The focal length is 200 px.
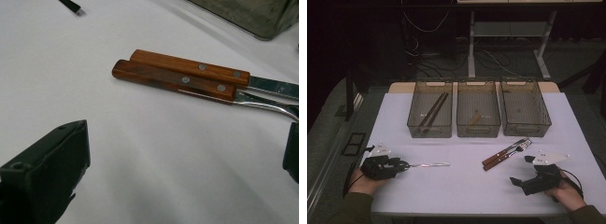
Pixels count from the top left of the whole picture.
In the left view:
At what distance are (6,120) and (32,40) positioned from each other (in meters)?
0.103

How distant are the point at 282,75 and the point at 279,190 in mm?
95

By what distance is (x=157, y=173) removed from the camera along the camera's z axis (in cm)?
12.0

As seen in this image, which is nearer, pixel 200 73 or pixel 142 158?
pixel 142 158

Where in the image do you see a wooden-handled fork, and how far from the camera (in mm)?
[228,93], 139 mm

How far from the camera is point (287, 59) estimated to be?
16.4 cm

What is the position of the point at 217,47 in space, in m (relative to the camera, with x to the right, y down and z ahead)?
(0.063, -0.060, 0.183)

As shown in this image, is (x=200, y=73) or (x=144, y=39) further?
(x=144, y=39)

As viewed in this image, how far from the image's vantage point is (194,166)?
12.0cm

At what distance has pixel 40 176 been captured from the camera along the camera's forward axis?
57 millimetres

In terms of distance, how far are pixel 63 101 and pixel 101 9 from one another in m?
0.141

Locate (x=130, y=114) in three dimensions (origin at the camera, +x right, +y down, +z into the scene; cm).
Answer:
(-1.3, 0.2, 14.8)

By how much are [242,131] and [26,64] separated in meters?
0.196

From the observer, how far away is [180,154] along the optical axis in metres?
0.125

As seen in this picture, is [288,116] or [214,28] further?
[214,28]

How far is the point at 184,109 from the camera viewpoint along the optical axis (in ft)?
0.477

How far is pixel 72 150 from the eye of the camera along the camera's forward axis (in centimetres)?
7.3

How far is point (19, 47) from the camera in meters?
0.214
